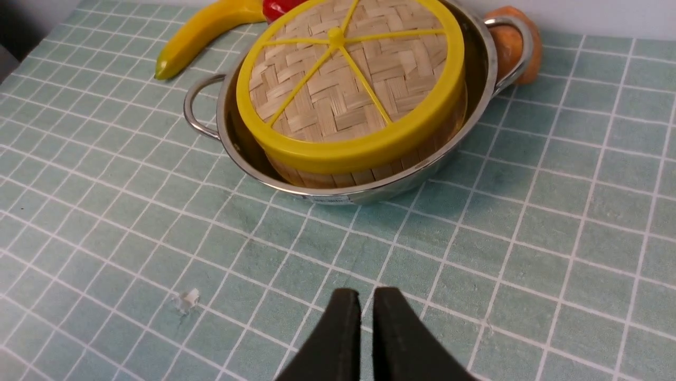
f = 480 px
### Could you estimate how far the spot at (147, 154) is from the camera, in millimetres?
About 581 mm.

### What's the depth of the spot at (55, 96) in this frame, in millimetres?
695 mm.

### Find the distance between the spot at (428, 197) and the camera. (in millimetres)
Roughly 458 mm from the viewpoint.

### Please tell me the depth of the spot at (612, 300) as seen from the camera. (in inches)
14.6 in or so.

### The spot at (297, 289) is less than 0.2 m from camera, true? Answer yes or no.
No.

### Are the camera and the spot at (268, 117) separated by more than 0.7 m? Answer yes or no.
No.

